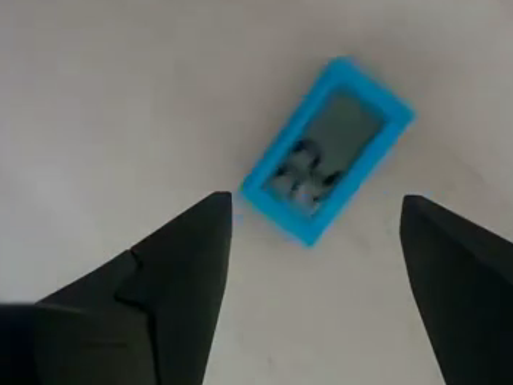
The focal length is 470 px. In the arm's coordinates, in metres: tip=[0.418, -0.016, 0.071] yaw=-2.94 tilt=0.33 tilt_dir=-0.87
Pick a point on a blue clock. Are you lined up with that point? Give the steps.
Blue clock: at (327, 150)
Going straight down, the gripper lands at: (327, 173)
Gap right in the image ~ 0.000 m
Gap up in the image ~ 0.008 m
Image right, in the arm's axes = (cos(yaw), sin(yaw)) = (cos(-2.94), sin(-2.94)) = (-0.980, -0.200)
Image up, in the arm's axes = (-sin(yaw), cos(yaw)) = (0.200, -0.980)
Move = gap right * image right + gap up * image up = 0.000 * (-0.980, -0.200) + 0.008 * (0.200, -0.980) = (0.002, -0.008) m
New position = tip + move = (0.418, -0.016) + (0.002, -0.008) = (0.420, -0.024) m
Distance to move = sqrt(0.002**2 + (-0.008)**2) = 0.008 m
Lined up (within 0.02 m)? 0.008 < 0.02, so yes
